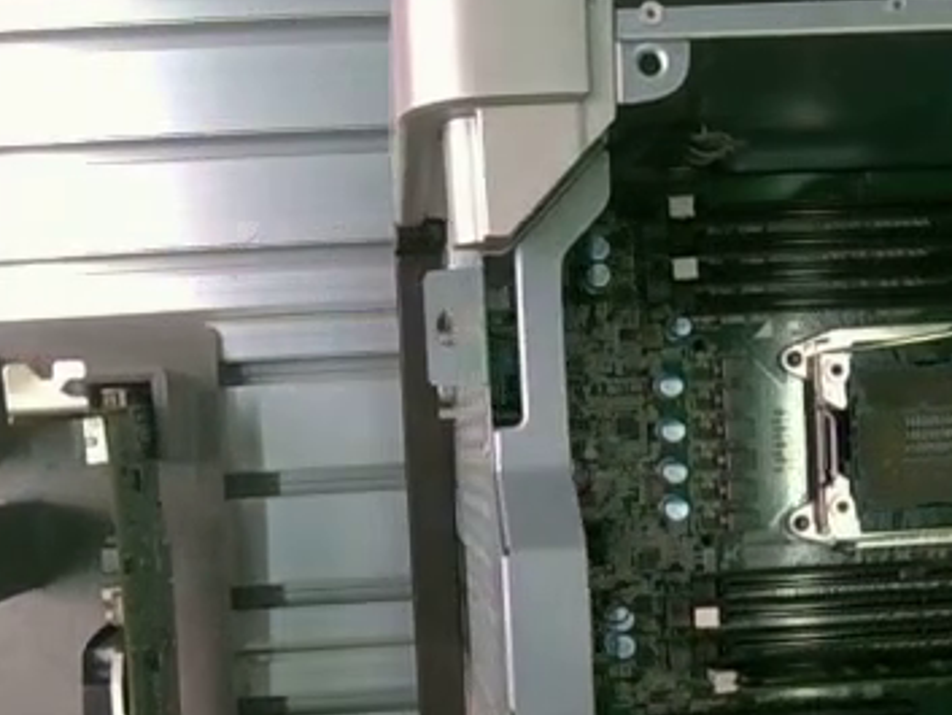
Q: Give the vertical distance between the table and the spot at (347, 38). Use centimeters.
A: It's 0.0 centimeters up.
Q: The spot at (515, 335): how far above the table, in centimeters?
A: Its height is 15.0 centimeters.
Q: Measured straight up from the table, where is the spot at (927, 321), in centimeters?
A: It's 1.7 centimeters up.
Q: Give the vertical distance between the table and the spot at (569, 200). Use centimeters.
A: It's 15.1 centimeters up.
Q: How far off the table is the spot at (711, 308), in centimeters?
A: Its height is 1.9 centimeters.
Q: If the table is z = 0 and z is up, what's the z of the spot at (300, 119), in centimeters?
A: Its height is 0.0 centimeters.
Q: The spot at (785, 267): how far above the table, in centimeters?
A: Its height is 1.8 centimeters.
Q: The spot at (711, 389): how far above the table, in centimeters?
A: Its height is 1.7 centimeters.
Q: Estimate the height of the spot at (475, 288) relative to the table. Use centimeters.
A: It's 15.1 centimeters up.
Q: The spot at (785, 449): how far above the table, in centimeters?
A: It's 1.7 centimeters up.
